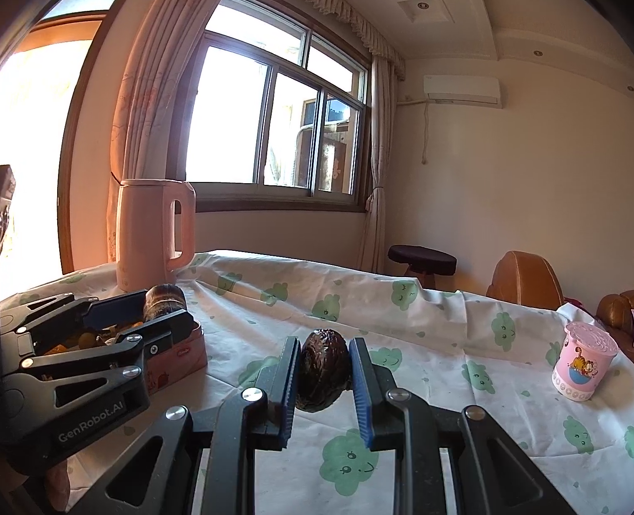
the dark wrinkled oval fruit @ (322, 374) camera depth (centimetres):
10
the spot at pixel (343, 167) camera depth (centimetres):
225
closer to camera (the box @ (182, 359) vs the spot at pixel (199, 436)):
spot at pixel (199, 436)
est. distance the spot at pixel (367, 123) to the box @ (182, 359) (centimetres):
250
